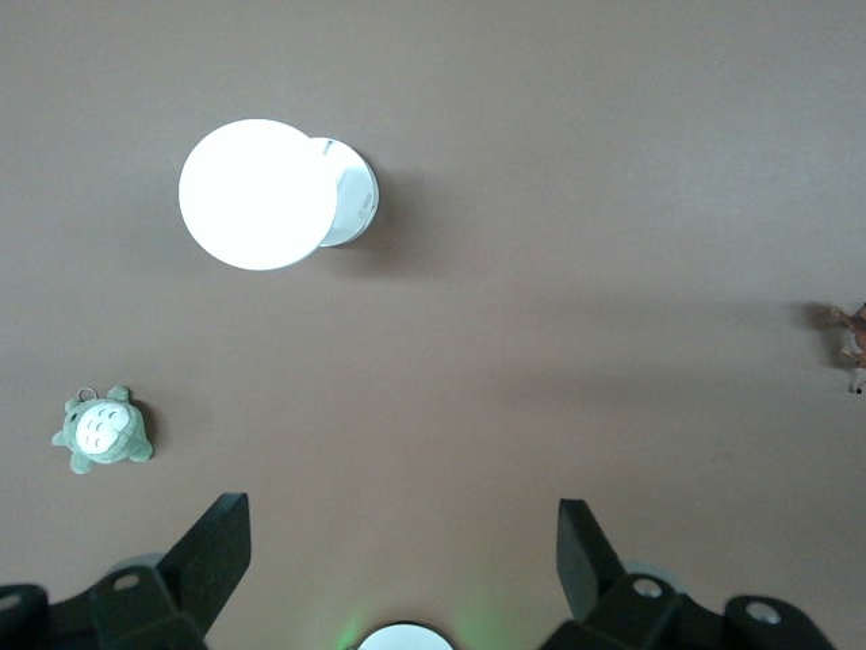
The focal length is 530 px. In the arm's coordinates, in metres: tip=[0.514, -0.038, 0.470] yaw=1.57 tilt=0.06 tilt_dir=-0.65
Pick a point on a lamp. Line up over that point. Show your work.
Lamp: at (268, 192)
Spot straight below the gripper: (442, 329)
Gap right in the image ≈ -0.123 m
Gap up in the image ≈ 0.137 m
Image right, in the arm's axes = (cos(yaw), sin(yaw)) = (cos(1.57), sin(1.57)) = (0.001, 1.000)
Image up, in the arm's axes = (-sin(yaw), cos(yaw)) = (-1.000, 0.001)
Move = gap right × image right + gap up × image up = -0.123 × (0.001, 1.000) + 0.137 × (-1.000, 0.001) = (-0.137, -0.123) m
Target = tip + move = (0.514, -0.038) + (-0.137, -0.123) = (0.377, -0.161) m
Distance to move = √((-0.137)² + (-0.123)²) = 0.184 m
Lined up already (within 0.02 m)? 0.184 ≥ 0.02, so no
